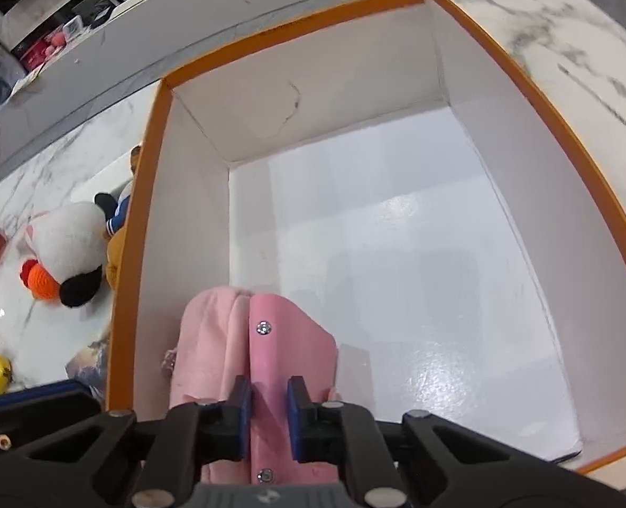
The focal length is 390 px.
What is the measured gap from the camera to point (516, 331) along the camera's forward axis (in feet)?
0.656

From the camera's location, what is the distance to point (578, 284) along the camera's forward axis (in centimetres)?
15.8

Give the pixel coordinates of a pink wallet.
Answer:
(292, 342)

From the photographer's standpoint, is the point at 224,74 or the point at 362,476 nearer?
the point at 362,476

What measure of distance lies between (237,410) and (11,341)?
40.5 cm

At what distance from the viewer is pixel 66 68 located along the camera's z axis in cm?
141.6

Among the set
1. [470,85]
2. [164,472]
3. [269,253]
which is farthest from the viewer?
[269,253]

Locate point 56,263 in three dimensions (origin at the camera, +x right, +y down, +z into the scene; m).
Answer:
(-0.211, 0.003, 0.277)

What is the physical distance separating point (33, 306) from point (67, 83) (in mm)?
1670

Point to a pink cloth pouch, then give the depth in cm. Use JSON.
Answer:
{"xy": [208, 336], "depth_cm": 13.6}

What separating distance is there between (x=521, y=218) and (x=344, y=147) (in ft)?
0.493

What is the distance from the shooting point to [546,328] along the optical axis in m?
0.194

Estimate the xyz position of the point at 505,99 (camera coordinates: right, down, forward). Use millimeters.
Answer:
(105, -85, 184)

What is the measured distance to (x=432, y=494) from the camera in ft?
0.202

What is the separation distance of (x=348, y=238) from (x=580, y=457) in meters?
0.200

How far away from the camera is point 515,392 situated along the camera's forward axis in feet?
0.601

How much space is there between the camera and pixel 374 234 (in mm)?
261

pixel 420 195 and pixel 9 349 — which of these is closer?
pixel 420 195

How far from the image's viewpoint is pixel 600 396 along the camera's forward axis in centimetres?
13.9
